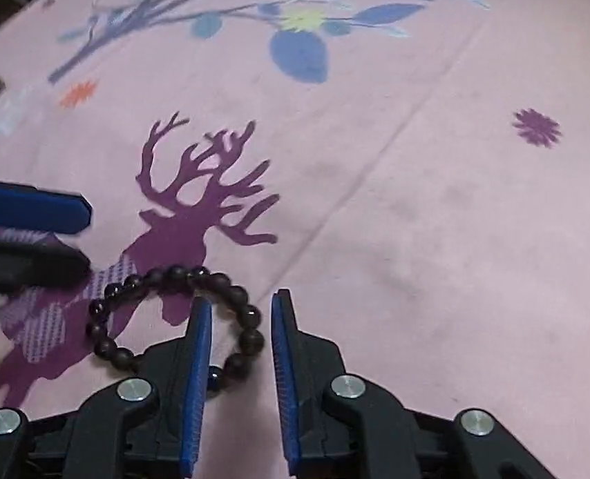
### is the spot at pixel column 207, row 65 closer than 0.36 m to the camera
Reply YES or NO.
YES.

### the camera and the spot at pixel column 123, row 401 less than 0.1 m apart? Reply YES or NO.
YES.

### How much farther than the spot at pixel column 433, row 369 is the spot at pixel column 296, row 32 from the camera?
0.133 m.

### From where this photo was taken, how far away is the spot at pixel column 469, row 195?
0.165 m.

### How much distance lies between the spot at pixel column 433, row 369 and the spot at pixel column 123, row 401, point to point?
0.097 m.

